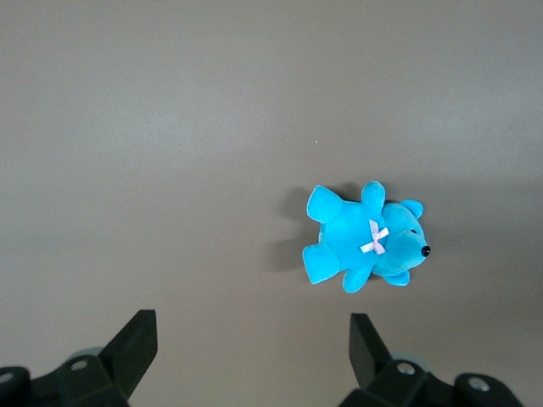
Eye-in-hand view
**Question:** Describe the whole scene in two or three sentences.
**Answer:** A bright blue plush bear with a pale bow on its chest lies on a plain grey-beige surface, its head pointing to the right. Two black gripper fingers reach in from the bottom corners of the view. The rest of the surface is essentially bare.

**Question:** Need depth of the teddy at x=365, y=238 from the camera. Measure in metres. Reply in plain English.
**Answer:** Depth: 0.510 metres.

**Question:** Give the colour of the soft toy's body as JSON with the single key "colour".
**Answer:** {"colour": "blue"}

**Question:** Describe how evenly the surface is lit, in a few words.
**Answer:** Fairly even, with soft shadows and faint glare.

